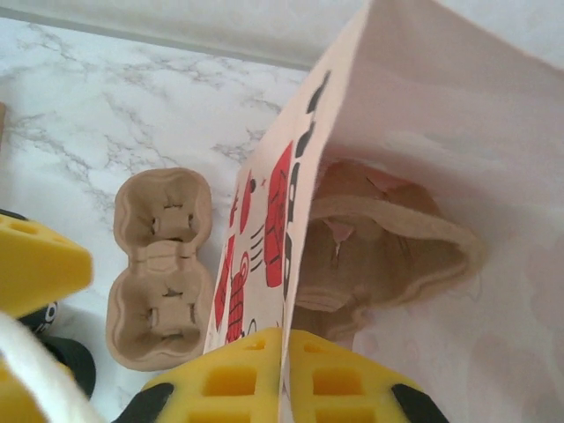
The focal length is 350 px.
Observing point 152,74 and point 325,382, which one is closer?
point 325,382

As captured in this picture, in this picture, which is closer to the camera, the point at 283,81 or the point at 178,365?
the point at 178,365

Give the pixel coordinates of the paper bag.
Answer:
(414, 106)

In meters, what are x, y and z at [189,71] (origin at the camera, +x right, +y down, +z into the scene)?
(-0.142, -0.220, 0.533)

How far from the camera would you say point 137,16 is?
551 mm

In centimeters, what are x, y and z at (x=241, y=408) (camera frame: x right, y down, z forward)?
(-0.7, 3.2, 5.7)

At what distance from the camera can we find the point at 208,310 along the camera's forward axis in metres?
0.338

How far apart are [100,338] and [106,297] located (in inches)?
1.77

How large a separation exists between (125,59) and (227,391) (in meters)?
0.599

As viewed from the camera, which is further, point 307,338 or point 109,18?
point 109,18

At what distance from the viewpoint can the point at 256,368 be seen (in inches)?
2.74

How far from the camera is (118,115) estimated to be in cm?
49.9

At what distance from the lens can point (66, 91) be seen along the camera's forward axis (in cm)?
51.8

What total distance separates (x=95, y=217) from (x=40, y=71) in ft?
0.927

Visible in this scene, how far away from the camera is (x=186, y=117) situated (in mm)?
498

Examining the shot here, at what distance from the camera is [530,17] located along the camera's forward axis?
0.409 meters

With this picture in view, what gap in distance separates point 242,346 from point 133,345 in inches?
12.13

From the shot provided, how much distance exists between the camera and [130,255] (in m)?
0.362
